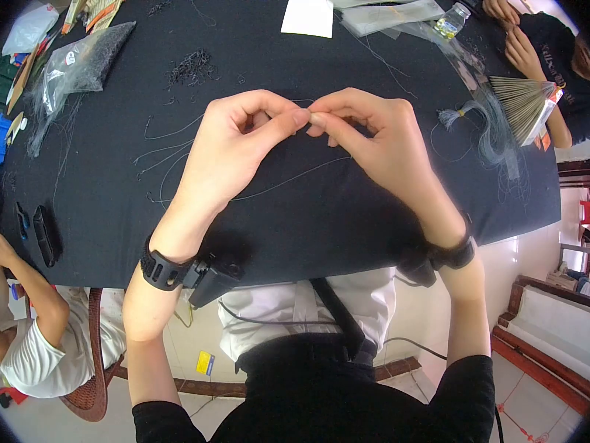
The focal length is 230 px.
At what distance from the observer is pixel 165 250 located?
0.511 feet

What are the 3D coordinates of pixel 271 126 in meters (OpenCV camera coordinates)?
(-0.016, -0.065, 0.145)

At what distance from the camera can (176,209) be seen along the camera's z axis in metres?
0.144

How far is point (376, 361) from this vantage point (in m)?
0.952

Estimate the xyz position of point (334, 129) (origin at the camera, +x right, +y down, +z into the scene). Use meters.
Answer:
(0.030, -0.070, 0.161)

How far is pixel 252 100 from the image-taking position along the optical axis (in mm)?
148

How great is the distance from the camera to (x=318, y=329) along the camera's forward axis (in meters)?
0.400

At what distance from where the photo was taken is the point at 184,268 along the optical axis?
181mm

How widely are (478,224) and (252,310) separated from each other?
0.428 m

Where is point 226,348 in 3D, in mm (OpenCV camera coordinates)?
(-148, 273, 416)

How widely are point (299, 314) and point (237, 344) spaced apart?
14.3 centimetres

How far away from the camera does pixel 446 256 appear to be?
20.0 cm

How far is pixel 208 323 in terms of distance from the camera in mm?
977

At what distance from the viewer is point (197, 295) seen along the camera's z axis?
0.201 m
